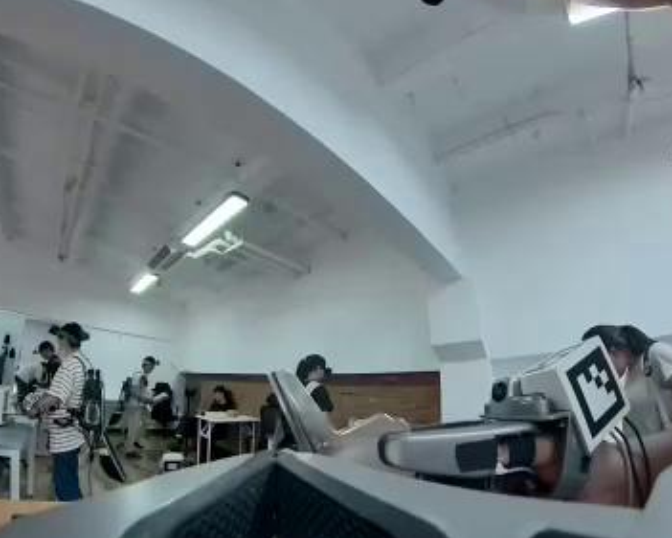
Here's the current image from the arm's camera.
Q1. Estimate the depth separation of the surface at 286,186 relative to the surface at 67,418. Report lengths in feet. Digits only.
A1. 5.9

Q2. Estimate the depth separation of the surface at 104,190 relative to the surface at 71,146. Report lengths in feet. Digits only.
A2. 2.3

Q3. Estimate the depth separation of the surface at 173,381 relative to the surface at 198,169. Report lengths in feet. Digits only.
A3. 6.7

